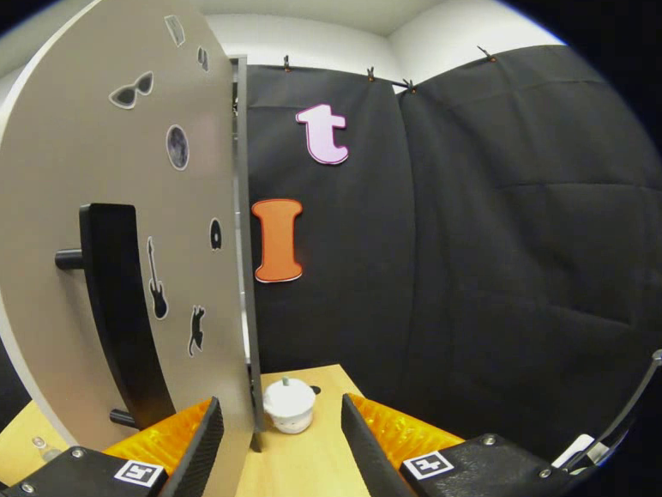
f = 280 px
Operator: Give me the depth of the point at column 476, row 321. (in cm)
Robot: 32.6
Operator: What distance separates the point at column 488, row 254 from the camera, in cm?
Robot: 31.7
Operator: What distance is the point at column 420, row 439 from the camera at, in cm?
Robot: 7.7
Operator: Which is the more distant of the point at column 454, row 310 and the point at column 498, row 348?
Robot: point at column 454, row 310
